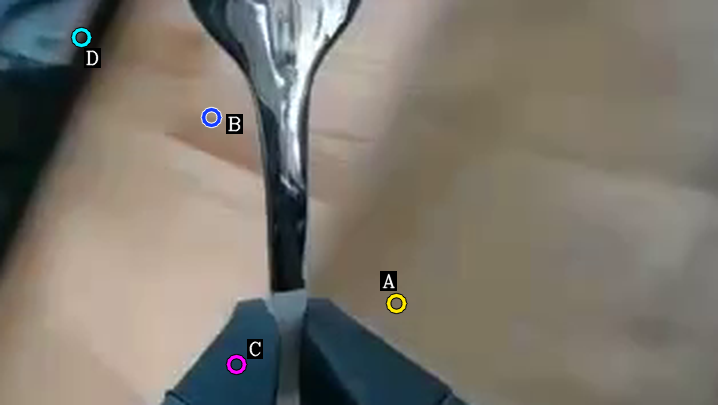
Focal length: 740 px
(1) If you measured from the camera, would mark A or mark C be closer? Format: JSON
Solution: {"estimate": "mark C"}
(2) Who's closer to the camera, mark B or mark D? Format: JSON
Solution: {"estimate": "mark B"}
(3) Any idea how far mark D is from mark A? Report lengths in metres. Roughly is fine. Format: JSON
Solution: {"estimate_m": 0.24}
